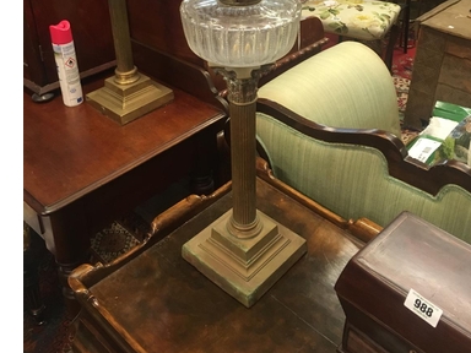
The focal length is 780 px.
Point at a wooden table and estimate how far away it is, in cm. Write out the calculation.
Pixel: (107, 166)
Opposite edges: (23, 200), (225, 114)
Size in the image = sqrt((225 - 23)^2 + (200 - 114)^2) = 220 px
True size: about 53.0 cm
Depth = focal length * true size / size in the image = 780 * 53.0 / 220 = 187.9 cm
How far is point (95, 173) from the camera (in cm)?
183.3
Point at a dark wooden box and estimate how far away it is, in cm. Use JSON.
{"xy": [447, 60], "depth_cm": 269.0}
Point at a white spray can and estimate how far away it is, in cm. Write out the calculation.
Pixel: (66, 63)
Opposite edges: (59, 22), (74, 104)
Size in the image = sqrt((74 - 59)^2 + (104 - 22)^2) = 83 px
True size: about 21.0 cm
Depth = focal length * true size / size in the image = 780 * 21.0 / 83 = 197.3 cm
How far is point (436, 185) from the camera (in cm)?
164.6
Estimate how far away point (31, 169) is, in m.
1.838
